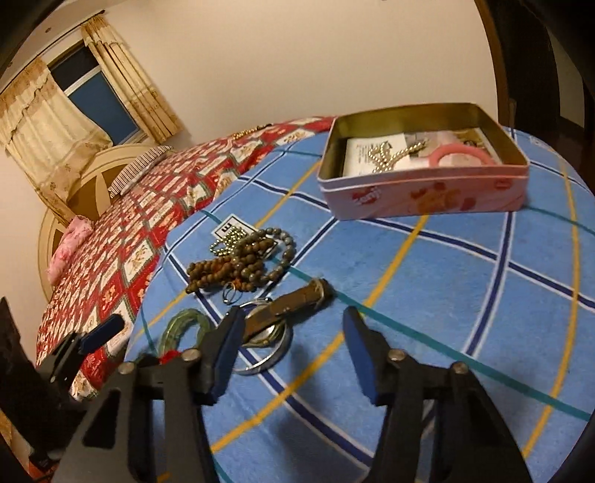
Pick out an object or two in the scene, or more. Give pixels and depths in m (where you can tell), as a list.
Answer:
- brown leather strap [294, 301]: 0.155 m
- silver bead chain [389, 158]
- pink bangle [463, 154]
- thin silver bangle [270, 359]

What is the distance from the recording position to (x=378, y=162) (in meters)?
0.23

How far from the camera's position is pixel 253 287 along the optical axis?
0.640 feet

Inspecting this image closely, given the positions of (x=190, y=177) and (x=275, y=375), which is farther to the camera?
(x=190, y=177)

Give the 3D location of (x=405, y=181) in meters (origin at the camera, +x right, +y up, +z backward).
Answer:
(0.088, 0.055, -0.154)

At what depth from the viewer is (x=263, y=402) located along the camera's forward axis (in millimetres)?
126

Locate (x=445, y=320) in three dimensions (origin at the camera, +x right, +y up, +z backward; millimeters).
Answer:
(95, -41, -113)

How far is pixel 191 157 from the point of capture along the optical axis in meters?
0.83

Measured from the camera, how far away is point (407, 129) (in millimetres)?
241

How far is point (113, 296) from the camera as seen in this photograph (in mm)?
327

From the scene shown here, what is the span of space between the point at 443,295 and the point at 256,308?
13.5 cm

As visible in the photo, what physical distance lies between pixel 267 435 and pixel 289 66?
1655 mm

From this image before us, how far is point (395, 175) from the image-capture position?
15.5cm

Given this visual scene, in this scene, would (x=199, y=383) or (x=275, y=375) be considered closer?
(x=199, y=383)

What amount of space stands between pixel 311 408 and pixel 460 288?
122 millimetres

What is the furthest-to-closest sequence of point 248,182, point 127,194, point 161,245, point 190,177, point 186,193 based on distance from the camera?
point 127,194 > point 190,177 > point 186,193 > point 161,245 > point 248,182

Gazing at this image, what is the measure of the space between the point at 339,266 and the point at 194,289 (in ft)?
0.45

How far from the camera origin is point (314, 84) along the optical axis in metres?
1.14
